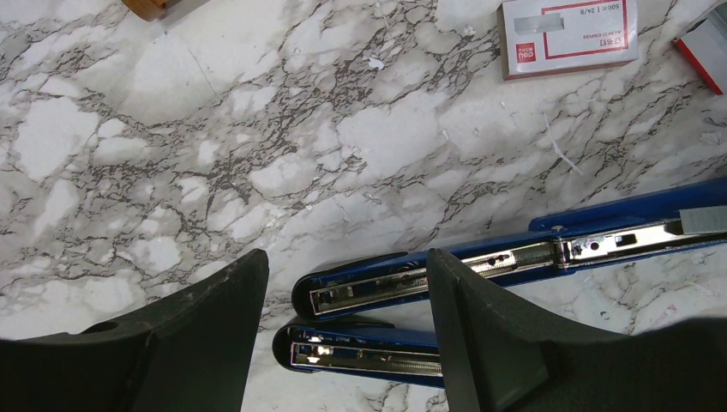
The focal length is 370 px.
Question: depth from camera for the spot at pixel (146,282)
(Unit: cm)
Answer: Estimated at 23 cm.

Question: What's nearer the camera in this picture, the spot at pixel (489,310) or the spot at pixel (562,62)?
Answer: The closer one is the spot at pixel (489,310).

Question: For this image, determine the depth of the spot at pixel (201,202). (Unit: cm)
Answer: Looks like 22 cm.

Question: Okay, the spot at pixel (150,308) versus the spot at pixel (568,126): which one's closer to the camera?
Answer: The nearer one is the spot at pixel (150,308).

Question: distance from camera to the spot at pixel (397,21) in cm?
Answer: Maybe 21 cm.

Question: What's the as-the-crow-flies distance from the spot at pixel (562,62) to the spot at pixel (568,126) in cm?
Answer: About 4 cm apart.

